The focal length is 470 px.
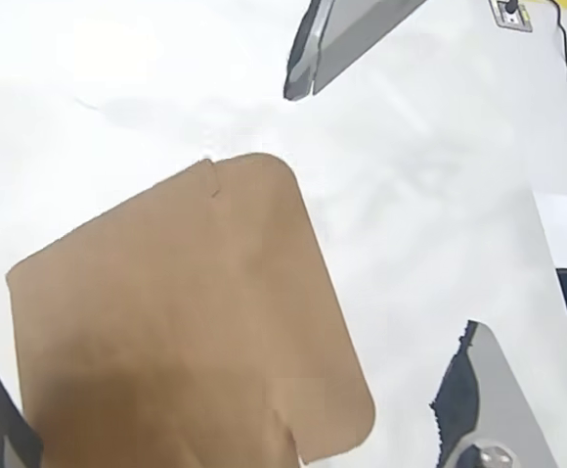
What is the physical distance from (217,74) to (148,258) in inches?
8.82

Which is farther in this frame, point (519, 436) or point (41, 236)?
point (41, 236)

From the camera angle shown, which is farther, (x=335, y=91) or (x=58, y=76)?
(x=335, y=91)

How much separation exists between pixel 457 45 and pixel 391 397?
0.965 ft

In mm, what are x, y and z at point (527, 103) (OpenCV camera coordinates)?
(650, -344, 1363)

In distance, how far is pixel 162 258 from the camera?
12.6 cm

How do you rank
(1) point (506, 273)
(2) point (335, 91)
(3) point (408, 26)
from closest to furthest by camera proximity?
1. (1) point (506, 273)
2. (2) point (335, 91)
3. (3) point (408, 26)

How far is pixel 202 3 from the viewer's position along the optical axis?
0.351m

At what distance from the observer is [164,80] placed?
1.009 feet

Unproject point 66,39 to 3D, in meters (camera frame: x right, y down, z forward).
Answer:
(-0.137, -0.124, 0.302)

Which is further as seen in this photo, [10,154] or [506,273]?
[506,273]

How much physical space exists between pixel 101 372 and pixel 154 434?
0.93 inches

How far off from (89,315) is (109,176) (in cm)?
15.4

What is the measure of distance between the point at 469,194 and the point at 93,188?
241mm

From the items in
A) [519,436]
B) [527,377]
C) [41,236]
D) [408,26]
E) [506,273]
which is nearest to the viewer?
[519,436]

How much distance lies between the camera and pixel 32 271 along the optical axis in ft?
0.457

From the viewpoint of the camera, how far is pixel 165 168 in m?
0.276

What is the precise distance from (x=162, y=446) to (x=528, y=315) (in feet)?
0.854

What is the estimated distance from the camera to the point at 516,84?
1389 mm

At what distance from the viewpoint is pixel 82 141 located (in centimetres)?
26.9

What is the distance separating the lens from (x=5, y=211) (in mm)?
235

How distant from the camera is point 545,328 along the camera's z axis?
0.295 metres

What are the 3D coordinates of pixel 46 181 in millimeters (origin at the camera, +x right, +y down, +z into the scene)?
(-129, -29, 250)
